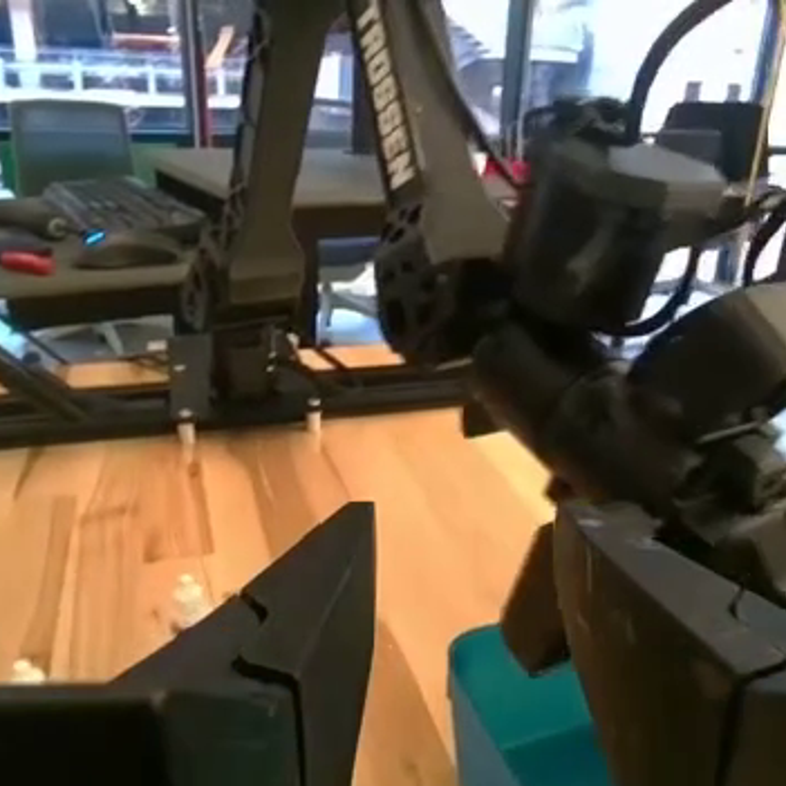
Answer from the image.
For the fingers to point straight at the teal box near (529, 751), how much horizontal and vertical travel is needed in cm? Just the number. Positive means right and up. [+4.5, -20.5]
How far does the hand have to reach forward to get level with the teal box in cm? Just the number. 15.6
